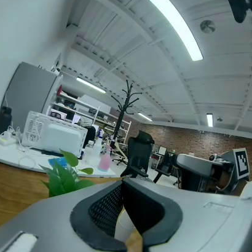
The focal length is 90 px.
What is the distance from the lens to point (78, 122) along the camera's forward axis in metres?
1.694

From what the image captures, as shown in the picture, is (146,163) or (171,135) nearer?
(146,163)

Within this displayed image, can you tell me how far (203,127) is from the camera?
3452 millimetres

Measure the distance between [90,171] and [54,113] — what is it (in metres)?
2.226

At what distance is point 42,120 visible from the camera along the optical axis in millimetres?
459

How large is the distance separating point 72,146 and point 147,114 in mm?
3914

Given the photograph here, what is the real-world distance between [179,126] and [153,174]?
7.814ft

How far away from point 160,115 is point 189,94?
188.3 centimetres

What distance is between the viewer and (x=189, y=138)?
3.651m

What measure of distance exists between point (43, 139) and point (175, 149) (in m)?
4.377

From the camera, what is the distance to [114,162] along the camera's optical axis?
2.973 m

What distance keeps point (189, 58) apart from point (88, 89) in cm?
338.7

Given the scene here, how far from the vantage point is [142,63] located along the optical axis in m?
1.929

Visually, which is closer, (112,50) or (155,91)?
(112,50)

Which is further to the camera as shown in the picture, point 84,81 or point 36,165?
point 84,81

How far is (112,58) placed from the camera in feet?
6.524

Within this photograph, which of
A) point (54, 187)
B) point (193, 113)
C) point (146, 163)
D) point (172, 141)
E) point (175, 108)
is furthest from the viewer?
point (172, 141)

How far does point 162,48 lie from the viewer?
132.8cm

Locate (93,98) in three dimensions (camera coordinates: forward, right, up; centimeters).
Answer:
(385.3, -142.9, 122.0)

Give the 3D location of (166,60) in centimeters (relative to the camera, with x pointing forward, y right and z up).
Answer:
(151.7, 79.3, 124.4)

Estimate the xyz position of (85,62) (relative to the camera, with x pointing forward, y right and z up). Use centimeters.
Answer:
(228.6, -115.6, 187.2)

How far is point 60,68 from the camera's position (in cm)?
168.1

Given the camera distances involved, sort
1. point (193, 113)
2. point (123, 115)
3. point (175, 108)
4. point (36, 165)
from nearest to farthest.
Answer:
1. point (36, 165)
2. point (123, 115)
3. point (193, 113)
4. point (175, 108)
